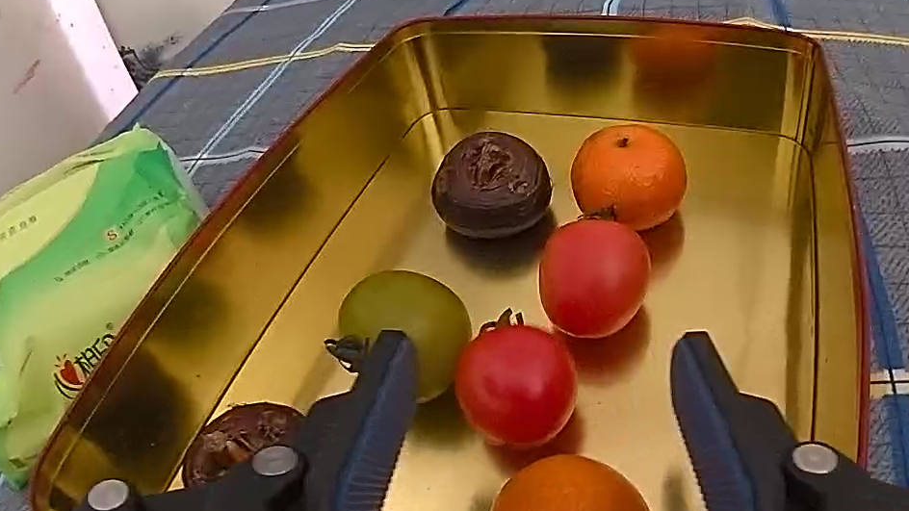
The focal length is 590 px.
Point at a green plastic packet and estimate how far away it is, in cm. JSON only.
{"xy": [73, 244], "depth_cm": 15.2}
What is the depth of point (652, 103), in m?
0.241
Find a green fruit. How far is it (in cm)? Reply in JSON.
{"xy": [404, 301], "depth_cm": 14.9}
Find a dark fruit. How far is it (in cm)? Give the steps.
Location: (490, 188)
Opposite edges: (432, 184), (551, 184)
Size in the image = 551 - 432 = 119 px
Real size ~ 4.1 cm
Depth = focal length * real size / size in the image = 590 * 4.1 / 119 = 20.3 cm
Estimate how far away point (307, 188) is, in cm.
20.0
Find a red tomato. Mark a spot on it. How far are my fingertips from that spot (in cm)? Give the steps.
Where the fingertips would meet: pixel (542, 347), depth ~ 13.1 cm
Red tomato: pixel (592, 279), depth ~ 15.8 cm
Ahead = object depth - fingertip depth = 15.8 - 13.1 = 2.7 cm
Right of the fingertips ~ 1.4 cm
Down from the fingertips ~ -1.2 cm
Straight-line distance = sqrt(ahead**2 + right**2 + down**2) = sqrt(2.7**2 + 1.4**2 + (-1.2)**2) = 3.3 cm
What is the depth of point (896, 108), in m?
0.238
